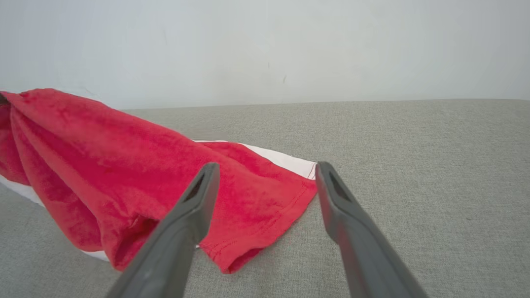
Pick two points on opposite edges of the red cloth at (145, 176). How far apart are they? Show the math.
Physical size ~ 12.9 cm
Opposite edges: (118, 269), (161, 126)
Size in pixels = sqrt((161 - 118)**2 + (269 - 126)**2) = 149 px
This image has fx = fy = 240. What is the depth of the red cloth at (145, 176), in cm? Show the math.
Depth = focal length * physical size / size in pixels = 240 * 12.9 / 149 = 20.8 cm
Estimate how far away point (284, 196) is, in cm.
23.7
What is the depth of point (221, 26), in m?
0.51
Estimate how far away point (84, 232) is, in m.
0.21
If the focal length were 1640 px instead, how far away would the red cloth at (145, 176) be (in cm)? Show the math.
Depth = focal length * physical size / size in pixels = 1640 * 12.9 / 149 = 142.0 cm
